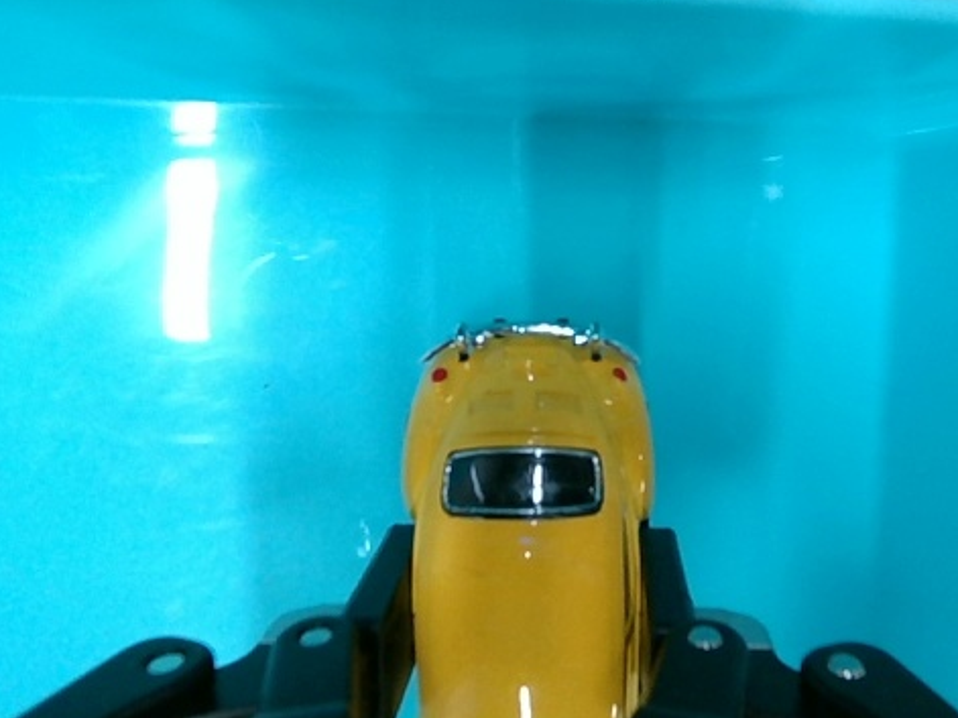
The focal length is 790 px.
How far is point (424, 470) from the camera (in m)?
0.139
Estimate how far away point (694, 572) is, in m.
0.218
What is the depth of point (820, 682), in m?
0.105
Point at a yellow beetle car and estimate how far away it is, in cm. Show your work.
Pixel: (529, 462)
Opposite edges: (415, 535), (639, 535)
Size in the image = 639 − 415 = 224 px
Physical size ≈ 3.7 cm
Depth = focal length × physical size / size in the image = 790 × 3.7 / 224 = 13.0 cm
